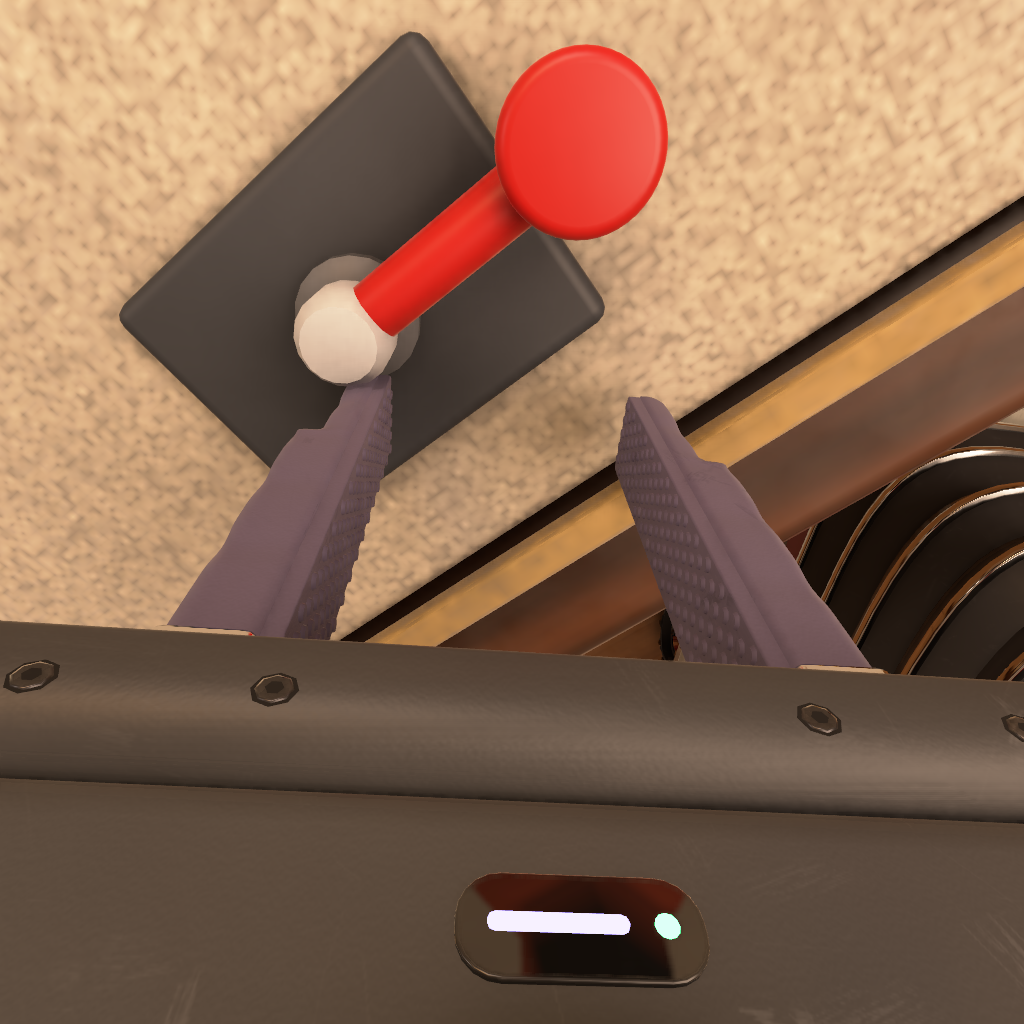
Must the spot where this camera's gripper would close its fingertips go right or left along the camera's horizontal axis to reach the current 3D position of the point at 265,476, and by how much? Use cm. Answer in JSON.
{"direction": "left", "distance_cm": 8.3}

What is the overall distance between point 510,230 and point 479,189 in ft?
0.038

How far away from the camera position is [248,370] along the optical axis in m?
0.211

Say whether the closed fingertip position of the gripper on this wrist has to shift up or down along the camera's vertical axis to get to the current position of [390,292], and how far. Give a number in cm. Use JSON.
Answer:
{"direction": "up", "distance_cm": 2.9}

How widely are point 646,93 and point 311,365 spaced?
0.101 m

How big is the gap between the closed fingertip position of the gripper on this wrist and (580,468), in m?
0.040

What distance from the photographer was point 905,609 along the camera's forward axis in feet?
2.277

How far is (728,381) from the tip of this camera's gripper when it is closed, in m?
0.074

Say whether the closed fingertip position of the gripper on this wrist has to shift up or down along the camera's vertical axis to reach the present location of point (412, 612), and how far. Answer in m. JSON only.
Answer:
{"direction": "down", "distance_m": 0.064}

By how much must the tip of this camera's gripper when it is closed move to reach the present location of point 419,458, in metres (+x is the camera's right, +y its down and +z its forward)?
(-0.030, 0.008, 0.027)

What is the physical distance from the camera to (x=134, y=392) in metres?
0.222

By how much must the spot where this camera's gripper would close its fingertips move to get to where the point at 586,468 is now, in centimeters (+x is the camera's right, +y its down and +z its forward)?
(2.7, 1.2, 3.0)

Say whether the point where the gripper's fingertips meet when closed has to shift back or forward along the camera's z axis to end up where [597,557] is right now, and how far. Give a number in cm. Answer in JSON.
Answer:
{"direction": "forward", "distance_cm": 6.1}

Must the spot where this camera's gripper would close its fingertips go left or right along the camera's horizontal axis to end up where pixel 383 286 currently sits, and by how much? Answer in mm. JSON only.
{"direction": "left", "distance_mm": 31}

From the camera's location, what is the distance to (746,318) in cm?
21.1

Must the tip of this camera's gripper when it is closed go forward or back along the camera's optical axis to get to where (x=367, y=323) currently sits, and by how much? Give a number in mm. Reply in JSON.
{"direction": "back", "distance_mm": 32}

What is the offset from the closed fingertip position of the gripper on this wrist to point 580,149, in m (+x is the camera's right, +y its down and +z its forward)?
(0.016, -0.052, -0.058)

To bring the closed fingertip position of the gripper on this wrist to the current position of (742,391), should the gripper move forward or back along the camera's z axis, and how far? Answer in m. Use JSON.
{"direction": "forward", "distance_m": 0.028}

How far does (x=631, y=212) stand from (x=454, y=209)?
4.3cm

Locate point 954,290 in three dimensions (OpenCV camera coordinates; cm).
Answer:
(12.5, -6.3, 19.5)
